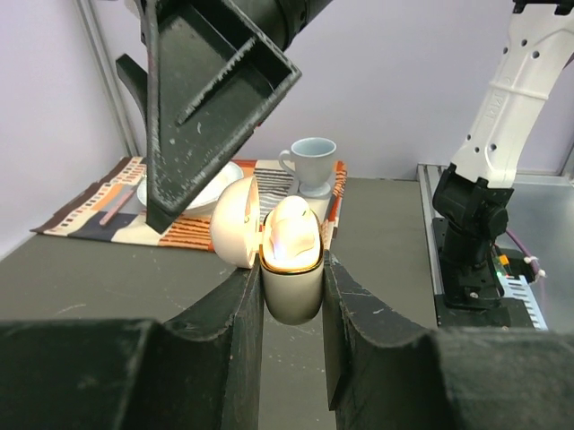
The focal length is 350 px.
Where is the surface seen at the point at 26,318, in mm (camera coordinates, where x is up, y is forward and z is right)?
(-145, 487, -373)

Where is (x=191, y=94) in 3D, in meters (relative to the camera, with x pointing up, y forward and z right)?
(0.050, 0.144, -0.041)

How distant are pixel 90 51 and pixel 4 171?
0.336m

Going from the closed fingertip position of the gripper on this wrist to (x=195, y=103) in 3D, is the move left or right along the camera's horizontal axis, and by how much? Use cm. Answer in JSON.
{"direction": "left", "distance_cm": 4.0}

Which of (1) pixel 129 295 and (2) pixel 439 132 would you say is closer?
(1) pixel 129 295

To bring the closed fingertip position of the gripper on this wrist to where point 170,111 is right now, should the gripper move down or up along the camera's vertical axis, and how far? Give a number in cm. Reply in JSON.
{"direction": "up", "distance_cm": 6.1}

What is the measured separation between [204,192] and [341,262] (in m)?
0.336

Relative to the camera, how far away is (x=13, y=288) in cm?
53.6

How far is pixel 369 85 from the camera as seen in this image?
0.714m

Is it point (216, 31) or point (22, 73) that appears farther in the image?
point (22, 73)

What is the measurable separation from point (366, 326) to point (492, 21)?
743mm

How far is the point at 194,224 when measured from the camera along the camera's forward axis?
2.099 ft

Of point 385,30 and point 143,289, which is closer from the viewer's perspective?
point 143,289

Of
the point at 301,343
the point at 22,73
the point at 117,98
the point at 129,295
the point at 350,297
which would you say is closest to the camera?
the point at 350,297

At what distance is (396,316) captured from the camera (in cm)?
8.2

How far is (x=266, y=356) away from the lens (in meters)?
0.423

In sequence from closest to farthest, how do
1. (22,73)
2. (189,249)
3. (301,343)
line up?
(301,343), (189,249), (22,73)

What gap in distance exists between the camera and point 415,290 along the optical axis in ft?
1.625

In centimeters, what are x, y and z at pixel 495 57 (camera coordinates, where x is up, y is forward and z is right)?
(29.7, 65.0, 38.3)

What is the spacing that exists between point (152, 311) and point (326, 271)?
43.5 cm

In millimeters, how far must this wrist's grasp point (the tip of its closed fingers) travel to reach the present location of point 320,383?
297

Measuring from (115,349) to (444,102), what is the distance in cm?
79.1

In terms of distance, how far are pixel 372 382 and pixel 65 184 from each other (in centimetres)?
85.8

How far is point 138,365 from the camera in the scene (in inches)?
1.46

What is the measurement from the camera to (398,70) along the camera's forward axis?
0.689 metres

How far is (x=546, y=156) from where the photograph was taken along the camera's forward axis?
0.727 m

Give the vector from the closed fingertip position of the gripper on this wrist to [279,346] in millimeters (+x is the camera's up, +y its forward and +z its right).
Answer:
(-143, 283, -16)
